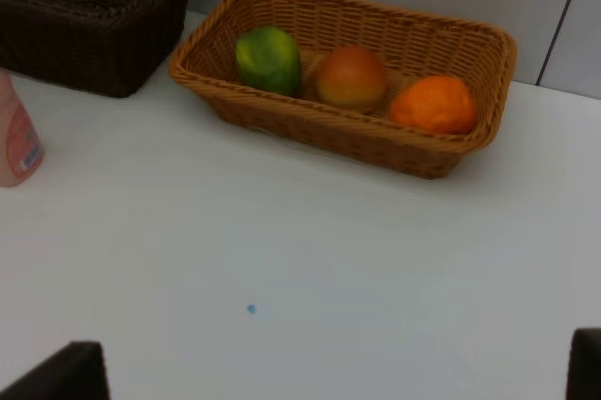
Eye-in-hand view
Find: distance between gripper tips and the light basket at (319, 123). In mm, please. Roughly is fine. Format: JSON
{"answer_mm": 389}
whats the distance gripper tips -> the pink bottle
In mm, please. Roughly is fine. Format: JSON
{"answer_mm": 441}
